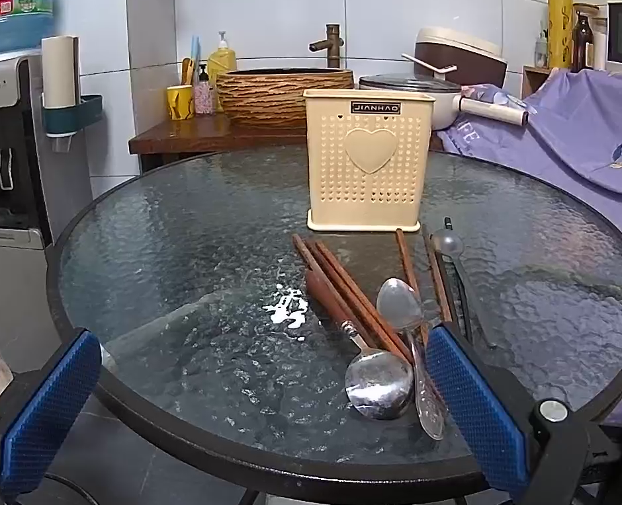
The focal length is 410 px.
> Checking: how far is the spot at pixel x=562, y=155 from my camera right now?
809mm
> Need the closer of the spot at pixel x=352, y=325 and the spot at pixel x=124, y=388 to the camera.
The spot at pixel x=124, y=388
> Looking at this photo, what's the depth of the spot at pixel x=369, y=415?
238mm
